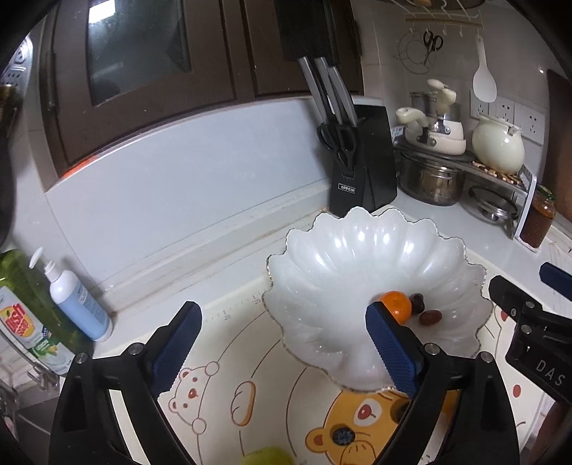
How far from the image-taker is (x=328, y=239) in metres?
0.33

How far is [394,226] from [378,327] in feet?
0.88

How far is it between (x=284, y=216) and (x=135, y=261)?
0.978 ft

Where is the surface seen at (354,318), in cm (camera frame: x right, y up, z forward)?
(8.9, -9.5, 25.5)

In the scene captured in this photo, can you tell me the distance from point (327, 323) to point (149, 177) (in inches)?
12.78

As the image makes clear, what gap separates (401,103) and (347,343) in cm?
65.9

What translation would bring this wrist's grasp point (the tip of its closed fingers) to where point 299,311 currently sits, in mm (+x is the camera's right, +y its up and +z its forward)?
(20, -48, 129)

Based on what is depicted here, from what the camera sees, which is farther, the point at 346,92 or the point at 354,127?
the point at 354,127

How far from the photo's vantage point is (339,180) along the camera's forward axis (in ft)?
1.39

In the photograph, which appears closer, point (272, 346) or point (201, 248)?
point (272, 346)

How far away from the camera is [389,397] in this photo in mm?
170

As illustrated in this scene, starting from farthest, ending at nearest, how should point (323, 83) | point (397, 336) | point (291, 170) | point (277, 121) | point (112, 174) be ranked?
point (291, 170)
point (277, 121)
point (323, 83)
point (112, 174)
point (397, 336)

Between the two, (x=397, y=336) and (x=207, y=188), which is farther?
(x=207, y=188)

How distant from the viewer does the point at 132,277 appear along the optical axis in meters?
0.31

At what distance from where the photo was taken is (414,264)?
0.30 m

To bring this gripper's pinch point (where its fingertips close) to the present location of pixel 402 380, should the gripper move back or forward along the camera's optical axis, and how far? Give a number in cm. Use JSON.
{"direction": "back", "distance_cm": 6.7}

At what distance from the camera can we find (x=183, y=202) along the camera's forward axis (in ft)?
1.08

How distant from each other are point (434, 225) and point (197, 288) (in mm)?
395

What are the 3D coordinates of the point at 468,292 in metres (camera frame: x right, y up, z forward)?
(0.238, -0.063, 0.203)

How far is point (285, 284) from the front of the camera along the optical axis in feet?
0.89

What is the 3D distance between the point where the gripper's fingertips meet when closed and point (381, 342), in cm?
6.4

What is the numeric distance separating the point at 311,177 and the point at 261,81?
23.7 cm

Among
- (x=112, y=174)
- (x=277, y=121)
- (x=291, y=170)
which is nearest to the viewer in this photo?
(x=112, y=174)

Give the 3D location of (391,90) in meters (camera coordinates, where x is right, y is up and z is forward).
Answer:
(0.311, 0.440, 0.464)

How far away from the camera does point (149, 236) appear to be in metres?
0.32

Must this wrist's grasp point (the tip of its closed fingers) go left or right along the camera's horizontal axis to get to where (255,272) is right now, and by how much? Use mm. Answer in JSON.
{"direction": "left", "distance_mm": 45}

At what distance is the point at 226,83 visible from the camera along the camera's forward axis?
0.32 meters
